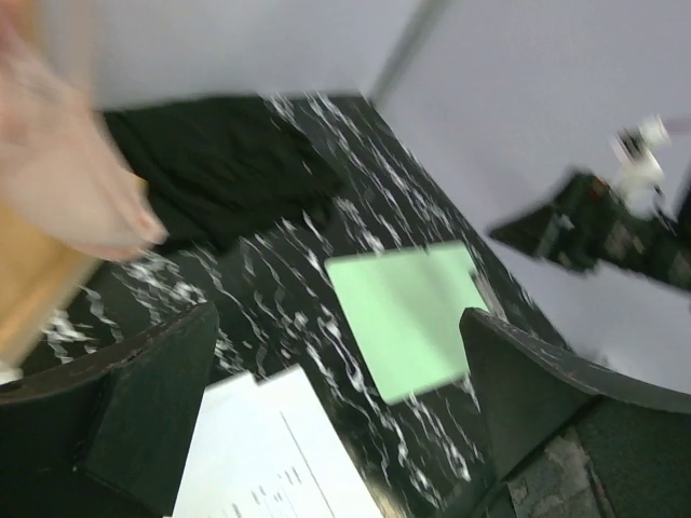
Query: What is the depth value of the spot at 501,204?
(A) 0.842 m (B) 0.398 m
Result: A
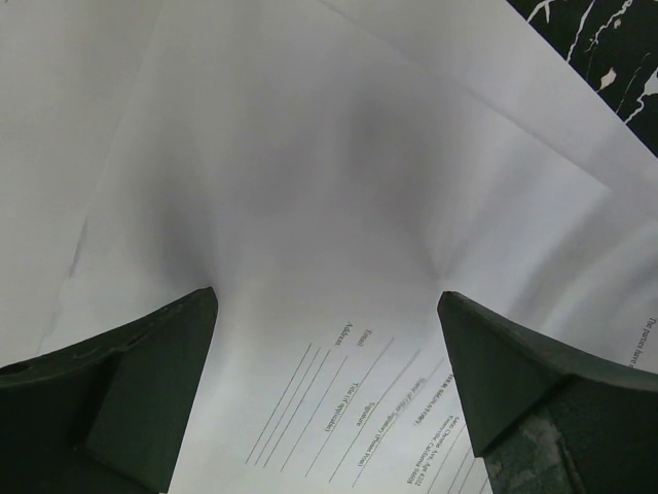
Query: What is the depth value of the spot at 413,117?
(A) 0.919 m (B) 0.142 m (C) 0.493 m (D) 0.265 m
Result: B
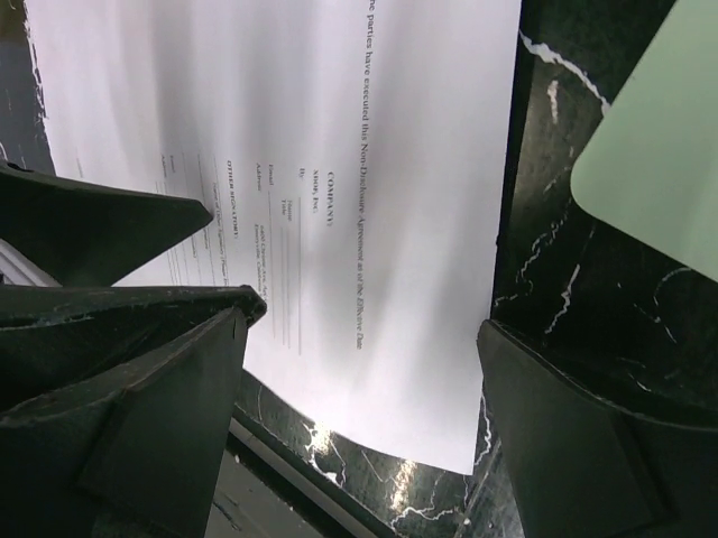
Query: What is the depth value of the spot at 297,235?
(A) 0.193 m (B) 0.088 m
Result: A
